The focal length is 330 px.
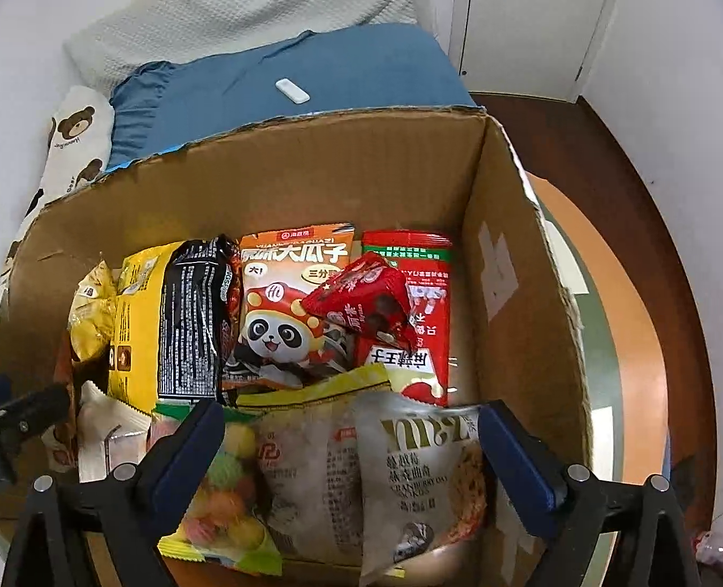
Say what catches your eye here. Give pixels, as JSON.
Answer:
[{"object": "floor", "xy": [635, 188]}, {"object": "orange round rug", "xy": [635, 354]}, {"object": "white quilt", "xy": [246, 17]}]

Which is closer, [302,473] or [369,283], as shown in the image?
[302,473]

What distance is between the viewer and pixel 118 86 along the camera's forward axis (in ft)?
3.075

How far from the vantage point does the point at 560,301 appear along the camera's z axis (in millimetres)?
99

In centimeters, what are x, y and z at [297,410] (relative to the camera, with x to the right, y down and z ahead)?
(-3.3, 6.0, 16.1)

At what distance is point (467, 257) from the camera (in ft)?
0.662

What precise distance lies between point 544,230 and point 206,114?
3.528ft

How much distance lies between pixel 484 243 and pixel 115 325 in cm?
24.4

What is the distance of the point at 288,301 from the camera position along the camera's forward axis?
19.4 cm

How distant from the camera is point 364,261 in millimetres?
191

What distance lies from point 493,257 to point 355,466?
12.0 cm

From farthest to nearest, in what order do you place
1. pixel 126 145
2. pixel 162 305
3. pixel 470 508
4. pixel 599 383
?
pixel 126 145
pixel 162 305
pixel 599 383
pixel 470 508

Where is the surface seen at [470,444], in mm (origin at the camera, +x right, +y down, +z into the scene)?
(54, 73, 143)

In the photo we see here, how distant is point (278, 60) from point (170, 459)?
4.118ft

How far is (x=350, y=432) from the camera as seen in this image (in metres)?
0.141

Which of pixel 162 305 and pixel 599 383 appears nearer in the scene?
pixel 599 383

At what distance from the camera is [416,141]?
156 millimetres

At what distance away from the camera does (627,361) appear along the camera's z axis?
0.155 metres
